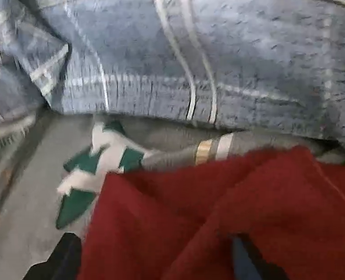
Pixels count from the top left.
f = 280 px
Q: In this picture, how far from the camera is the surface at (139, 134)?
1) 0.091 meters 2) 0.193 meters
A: 2) 0.193 meters
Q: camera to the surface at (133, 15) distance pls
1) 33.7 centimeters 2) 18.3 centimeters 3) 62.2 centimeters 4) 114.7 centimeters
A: 2) 18.3 centimeters
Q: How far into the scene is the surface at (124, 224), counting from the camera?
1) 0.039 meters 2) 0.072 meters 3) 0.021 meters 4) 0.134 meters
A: 4) 0.134 meters
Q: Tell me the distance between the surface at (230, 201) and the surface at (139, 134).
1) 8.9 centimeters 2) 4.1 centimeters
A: 1) 8.9 centimeters
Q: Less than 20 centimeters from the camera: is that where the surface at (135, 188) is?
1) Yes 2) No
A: 1) Yes
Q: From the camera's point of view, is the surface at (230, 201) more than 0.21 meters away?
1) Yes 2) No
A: 2) No
